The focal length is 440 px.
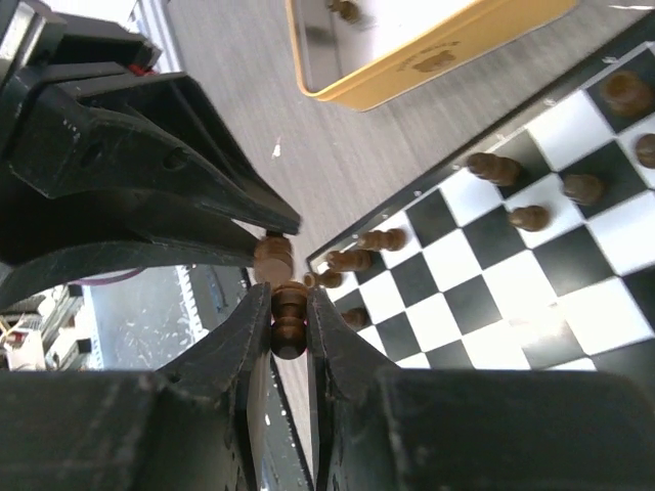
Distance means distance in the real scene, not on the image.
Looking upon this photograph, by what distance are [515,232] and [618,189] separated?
0.055 metres

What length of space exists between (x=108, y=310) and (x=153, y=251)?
0.693 metres

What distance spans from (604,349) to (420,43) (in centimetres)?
19.7

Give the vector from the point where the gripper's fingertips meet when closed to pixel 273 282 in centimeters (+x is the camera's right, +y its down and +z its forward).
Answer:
(-0.8, -0.2, 2.5)

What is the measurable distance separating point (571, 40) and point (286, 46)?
10.21 inches

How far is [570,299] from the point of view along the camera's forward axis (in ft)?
0.812

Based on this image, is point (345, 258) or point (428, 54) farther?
point (345, 258)

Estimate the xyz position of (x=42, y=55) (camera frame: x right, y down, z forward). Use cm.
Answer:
(-6.5, -4.4, 9.6)

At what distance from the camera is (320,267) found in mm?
376

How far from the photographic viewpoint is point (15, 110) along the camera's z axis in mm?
89

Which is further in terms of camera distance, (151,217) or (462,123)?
(462,123)

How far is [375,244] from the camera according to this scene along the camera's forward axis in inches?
11.78

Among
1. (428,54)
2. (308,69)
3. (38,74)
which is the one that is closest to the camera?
(38,74)

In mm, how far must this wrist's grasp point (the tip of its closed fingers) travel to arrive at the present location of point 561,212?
177

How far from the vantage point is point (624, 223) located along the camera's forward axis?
0.231 metres

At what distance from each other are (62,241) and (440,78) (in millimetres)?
275

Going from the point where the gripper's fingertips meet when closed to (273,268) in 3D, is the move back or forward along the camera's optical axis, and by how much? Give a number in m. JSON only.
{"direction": "forward", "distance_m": 0.027}

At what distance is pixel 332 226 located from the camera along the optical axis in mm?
390

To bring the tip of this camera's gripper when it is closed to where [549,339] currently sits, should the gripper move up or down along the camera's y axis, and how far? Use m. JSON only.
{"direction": "down", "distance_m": 0.035}

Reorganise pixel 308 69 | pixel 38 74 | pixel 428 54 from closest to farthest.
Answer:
1. pixel 38 74
2. pixel 428 54
3. pixel 308 69

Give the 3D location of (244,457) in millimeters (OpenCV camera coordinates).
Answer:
(-14, 35, 72)

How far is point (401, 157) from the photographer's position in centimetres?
34.0

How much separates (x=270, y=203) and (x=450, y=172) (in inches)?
6.15

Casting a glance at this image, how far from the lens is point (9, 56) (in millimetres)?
91

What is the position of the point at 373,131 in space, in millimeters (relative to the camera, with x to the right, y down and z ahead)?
(36, -91, 358)

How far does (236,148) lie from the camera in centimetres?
18.8
